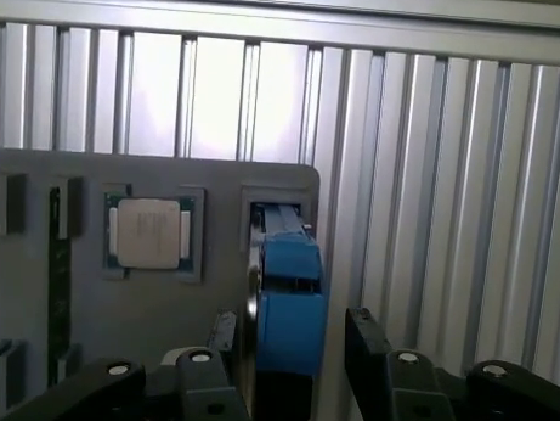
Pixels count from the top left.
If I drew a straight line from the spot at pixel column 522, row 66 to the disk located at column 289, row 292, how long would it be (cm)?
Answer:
24 centimeters
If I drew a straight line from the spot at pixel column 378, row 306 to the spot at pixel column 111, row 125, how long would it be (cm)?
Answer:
21 centimeters
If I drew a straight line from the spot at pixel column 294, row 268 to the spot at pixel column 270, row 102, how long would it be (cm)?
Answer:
17 centimeters
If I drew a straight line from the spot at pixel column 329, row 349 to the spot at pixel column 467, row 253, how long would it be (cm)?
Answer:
11 centimeters
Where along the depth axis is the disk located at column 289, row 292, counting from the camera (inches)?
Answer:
6 inches
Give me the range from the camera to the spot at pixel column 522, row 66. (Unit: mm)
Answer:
304 millimeters
